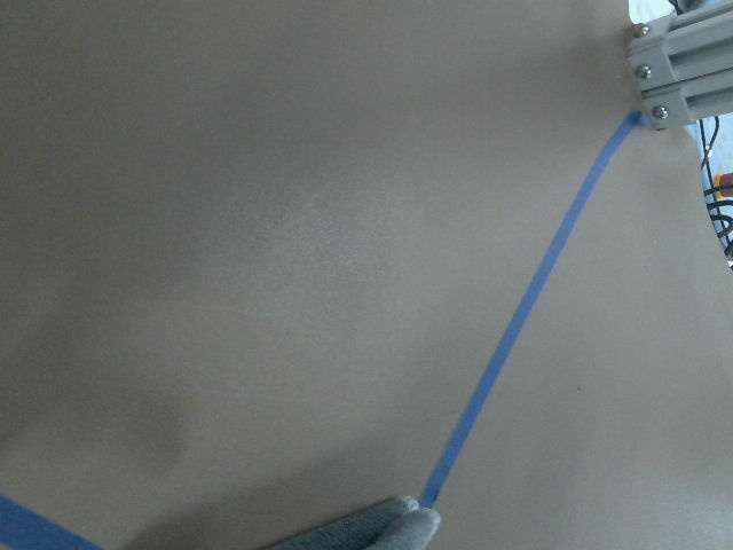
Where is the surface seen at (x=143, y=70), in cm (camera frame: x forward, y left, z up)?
(16.8, 7.1, 6.6)

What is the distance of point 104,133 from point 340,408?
0.428 feet

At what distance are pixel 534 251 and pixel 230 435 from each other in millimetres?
189

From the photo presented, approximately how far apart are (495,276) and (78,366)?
0.631ft

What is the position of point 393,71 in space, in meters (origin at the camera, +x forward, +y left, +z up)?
(0.231, -0.012, 0.089)

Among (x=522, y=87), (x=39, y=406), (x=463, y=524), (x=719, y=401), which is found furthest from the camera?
(x=719, y=401)

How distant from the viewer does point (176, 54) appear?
0.573 ft

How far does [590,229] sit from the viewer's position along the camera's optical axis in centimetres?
32.6

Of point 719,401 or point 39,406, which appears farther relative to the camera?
point 719,401

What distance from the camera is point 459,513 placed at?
0.26 m

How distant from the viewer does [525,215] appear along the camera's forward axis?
11.30 inches

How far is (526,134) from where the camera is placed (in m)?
0.29

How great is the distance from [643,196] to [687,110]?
60 millimetres

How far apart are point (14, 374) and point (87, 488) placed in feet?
0.13

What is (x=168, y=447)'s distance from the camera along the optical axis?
0.570 ft

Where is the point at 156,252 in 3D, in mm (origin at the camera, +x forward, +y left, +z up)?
(171, 68, 8)

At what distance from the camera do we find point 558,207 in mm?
306

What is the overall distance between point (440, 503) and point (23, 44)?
9.39 inches

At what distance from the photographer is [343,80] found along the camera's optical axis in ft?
0.70

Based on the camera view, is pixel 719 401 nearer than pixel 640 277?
No

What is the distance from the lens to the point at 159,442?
6.77 inches

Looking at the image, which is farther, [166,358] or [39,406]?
[166,358]

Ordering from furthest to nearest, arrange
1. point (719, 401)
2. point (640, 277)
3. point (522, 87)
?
point (719, 401)
point (640, 277)
point (522, 87)
